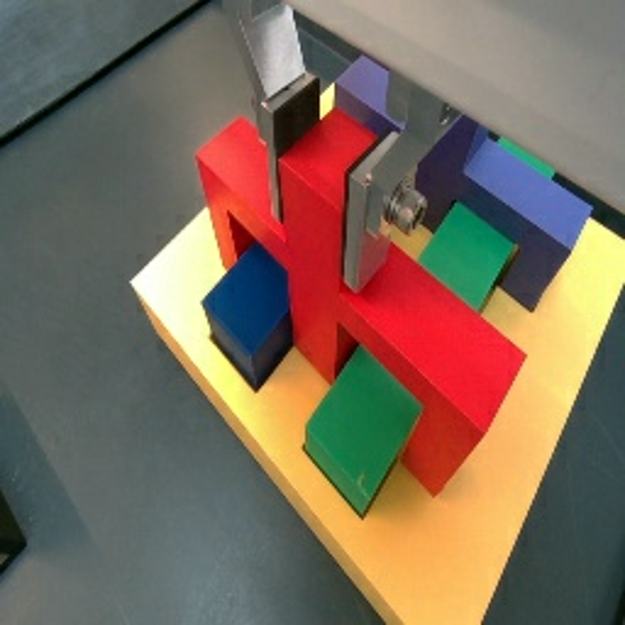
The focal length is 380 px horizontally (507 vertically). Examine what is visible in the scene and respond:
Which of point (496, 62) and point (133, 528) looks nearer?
point (496, 62)

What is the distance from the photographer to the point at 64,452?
0.817 ft

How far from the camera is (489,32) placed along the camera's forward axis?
0.205 ft

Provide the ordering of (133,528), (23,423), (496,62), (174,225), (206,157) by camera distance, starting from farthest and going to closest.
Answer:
(174,225)
(23,423)
(133,528)
(206,157)
(496,62)

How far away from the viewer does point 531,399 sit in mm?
206

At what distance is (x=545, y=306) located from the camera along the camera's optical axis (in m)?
0.229

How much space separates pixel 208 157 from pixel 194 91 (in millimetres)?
242

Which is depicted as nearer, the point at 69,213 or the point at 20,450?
the point at 20,450

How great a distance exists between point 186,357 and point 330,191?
0.134 metres

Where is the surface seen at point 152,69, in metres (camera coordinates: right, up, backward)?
(-0.163, 0.194, -0.403)

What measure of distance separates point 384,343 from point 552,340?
0.138m

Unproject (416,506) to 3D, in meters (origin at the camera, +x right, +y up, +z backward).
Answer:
(0.054, -0.072, -0.186)

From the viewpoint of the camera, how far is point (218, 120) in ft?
1.220

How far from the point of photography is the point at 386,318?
144 millimetres

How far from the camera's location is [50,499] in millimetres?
238

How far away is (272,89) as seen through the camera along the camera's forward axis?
0.412 ft

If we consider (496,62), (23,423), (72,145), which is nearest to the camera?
(496,62)

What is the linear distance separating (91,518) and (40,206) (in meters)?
0.217

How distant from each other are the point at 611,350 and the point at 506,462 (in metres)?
0.151

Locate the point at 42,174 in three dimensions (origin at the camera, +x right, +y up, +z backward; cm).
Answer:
(-24.1, 9.4, -34.5)

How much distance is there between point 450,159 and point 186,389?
0.203 meters

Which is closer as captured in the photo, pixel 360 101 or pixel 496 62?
pixel 496 62

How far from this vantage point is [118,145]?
35.9cm
